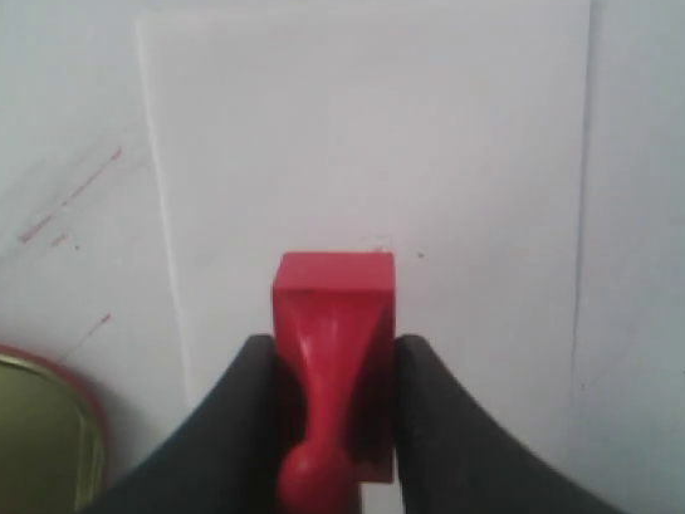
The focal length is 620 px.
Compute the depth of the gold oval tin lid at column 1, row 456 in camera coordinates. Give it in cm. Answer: Looks like 18.6 centimetres.
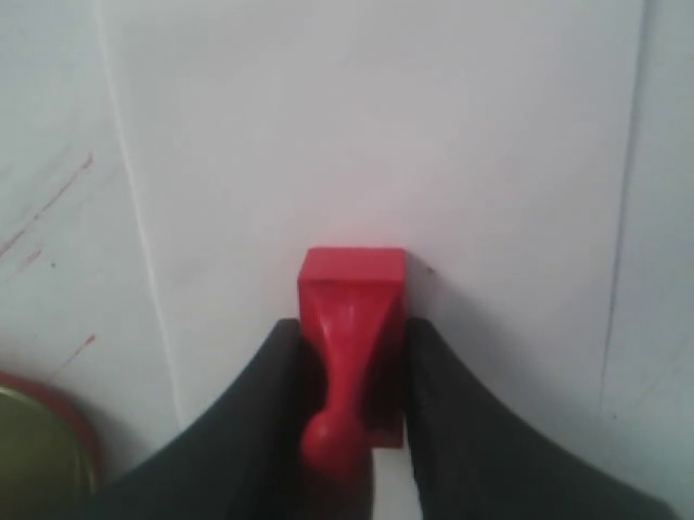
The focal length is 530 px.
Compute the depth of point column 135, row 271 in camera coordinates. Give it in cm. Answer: Looks like 12.7 centimetres.
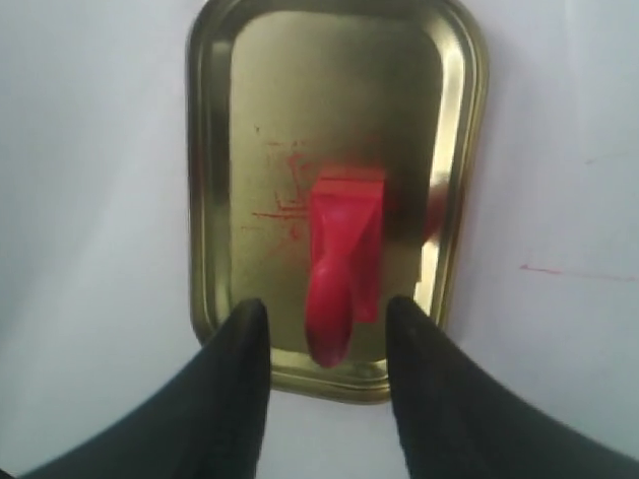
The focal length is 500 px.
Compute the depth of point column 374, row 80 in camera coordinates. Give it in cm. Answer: Looks like 15.0 centimetres.
